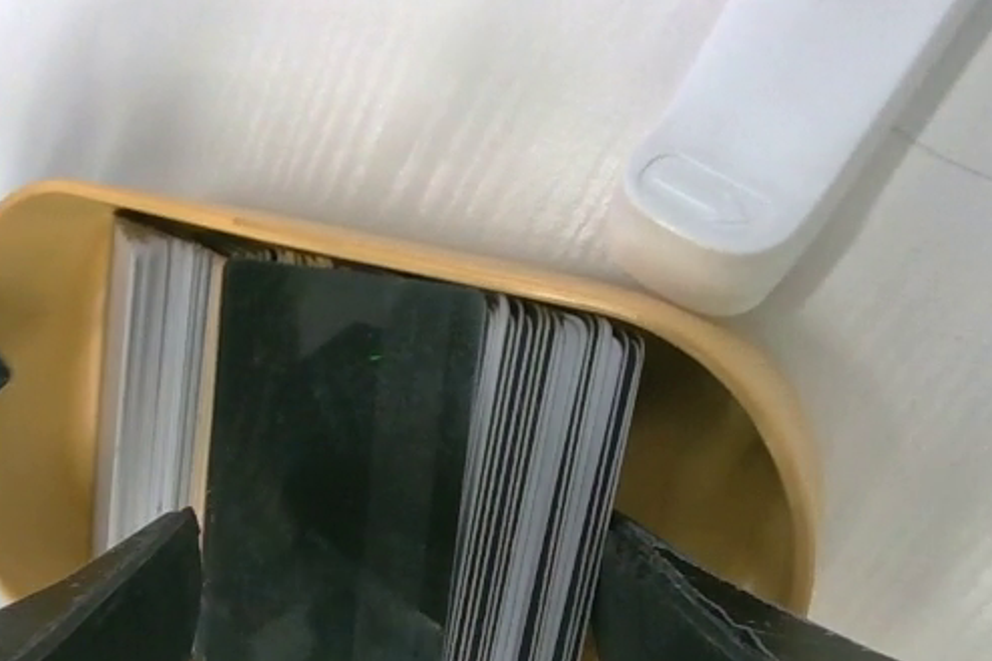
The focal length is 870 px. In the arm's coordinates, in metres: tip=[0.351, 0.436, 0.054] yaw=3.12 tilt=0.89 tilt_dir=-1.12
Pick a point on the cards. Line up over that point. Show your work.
Cards: pixel (356, 487)
Where the gripper would land: (393, 525)
Gap right in the picture ≈ -0.007 m
Gap up in the picture ≈ 0.007 m
Picture right, in the arm's axes = (cos(yaw), sin(yaw)) = (cos(3.12), sin(3.12)) = (-1.000, 0.022)
Picture up, in the arm's axes = (-sin(yaw), cos(yaw)) = (-0.022, -1.000)
Move = gap right · picture right + gap up · picture up = -0.007 · (-1.000, 0.022) + 0.007 · (-0.022, -1.000) = (0.007, -0.007) m
New position = tip + move = (0.351, 0.436) + (0.007, -0.007) = (0.358, 0.429) m
Length of the move = √(0.007² + (-0.007)²) = 0.010 m
Lined up before the move (within 0.02 m)? 0.010 < 0.02, so yes
